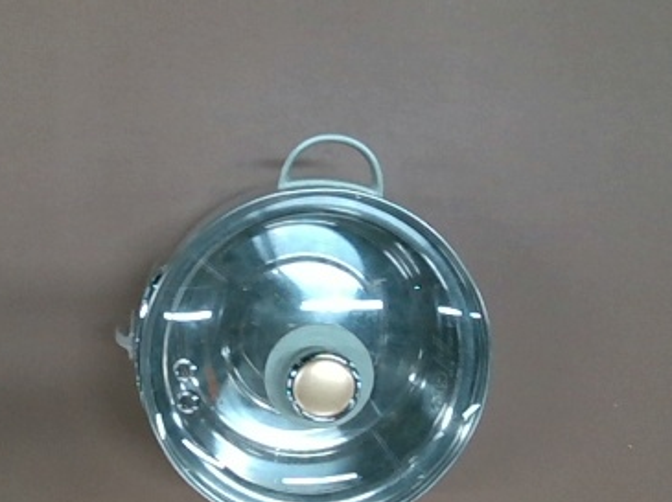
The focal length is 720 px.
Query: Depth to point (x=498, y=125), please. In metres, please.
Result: 0.623 m or so.
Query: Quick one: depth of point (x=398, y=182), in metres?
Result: I'd say 0.616 m.
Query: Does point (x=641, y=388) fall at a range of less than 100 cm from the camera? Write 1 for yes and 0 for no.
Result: 1
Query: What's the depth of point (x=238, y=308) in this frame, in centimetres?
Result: Around 56.4 cm.
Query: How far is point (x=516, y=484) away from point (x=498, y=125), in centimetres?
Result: Close to 32.1 cm.
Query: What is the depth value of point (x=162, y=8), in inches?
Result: 22.9 in, roughly.
